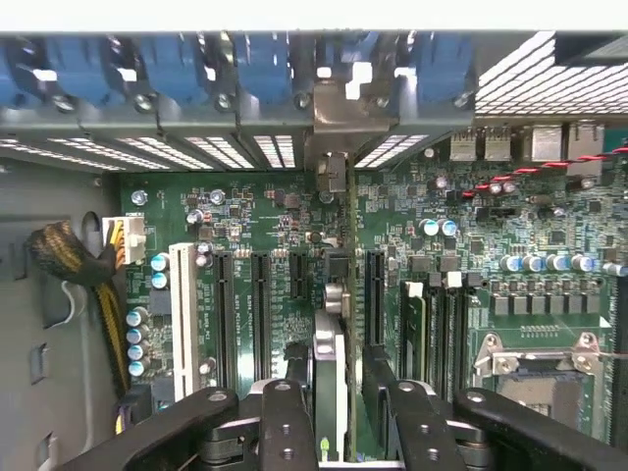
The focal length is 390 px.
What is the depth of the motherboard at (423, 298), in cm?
21.6
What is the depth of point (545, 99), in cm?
15.1
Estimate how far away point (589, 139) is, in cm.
18.2
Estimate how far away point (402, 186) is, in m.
0.210
